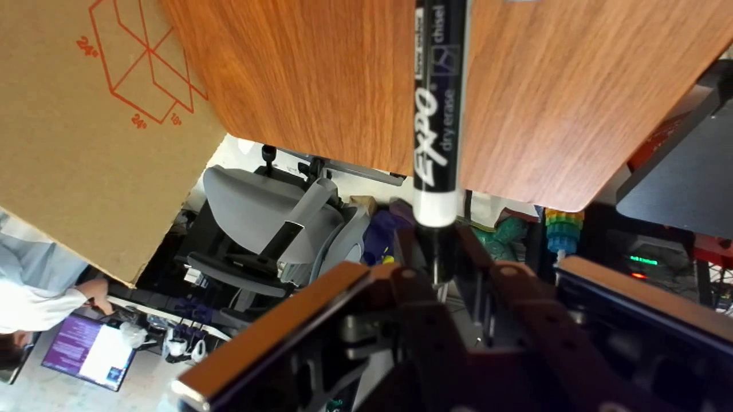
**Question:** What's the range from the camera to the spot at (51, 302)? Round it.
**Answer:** about 214 cm

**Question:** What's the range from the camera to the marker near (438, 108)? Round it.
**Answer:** about 14 cm

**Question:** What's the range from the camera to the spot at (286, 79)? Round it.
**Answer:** about 33 cm

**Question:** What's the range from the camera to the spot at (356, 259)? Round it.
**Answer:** about 137 cm

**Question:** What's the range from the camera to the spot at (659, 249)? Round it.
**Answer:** about 157 cm

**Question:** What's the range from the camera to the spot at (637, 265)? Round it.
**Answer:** about 160 cm

